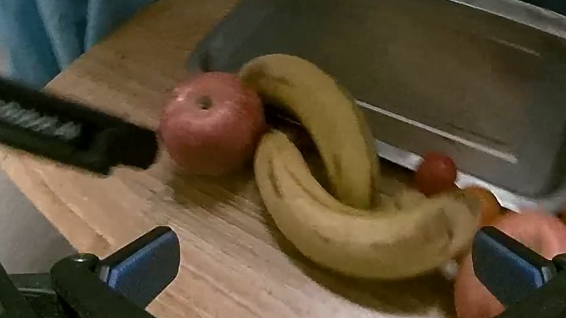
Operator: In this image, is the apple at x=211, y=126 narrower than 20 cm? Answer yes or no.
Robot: Yes
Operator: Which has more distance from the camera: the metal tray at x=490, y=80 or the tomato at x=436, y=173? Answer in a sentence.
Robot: Checking the tomato at x=436, y=173 against the metal tray at x=490, y=80, the farther from the camera turns out to be the metal tray.
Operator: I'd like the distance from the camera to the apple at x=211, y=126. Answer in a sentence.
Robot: The apple at x=211, y=126 lies at roughly 27 cm from the camera.
